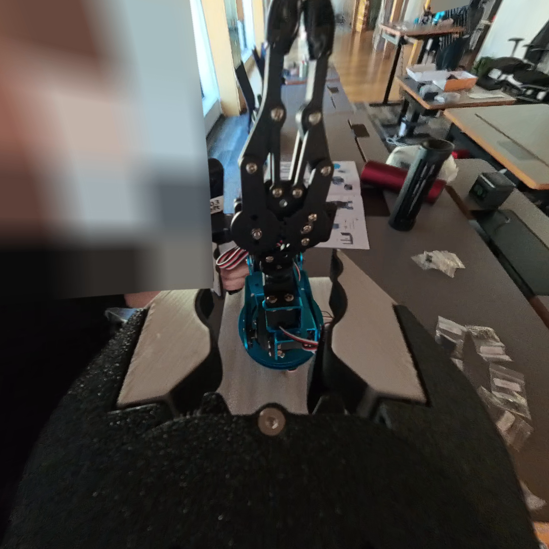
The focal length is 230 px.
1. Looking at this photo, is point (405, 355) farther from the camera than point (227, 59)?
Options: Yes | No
No
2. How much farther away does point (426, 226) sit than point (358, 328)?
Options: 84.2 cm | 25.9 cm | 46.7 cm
46.7 cm
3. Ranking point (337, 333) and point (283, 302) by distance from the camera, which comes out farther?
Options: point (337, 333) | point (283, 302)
point (283, 302)
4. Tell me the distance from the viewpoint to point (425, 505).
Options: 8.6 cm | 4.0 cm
4.0 cm
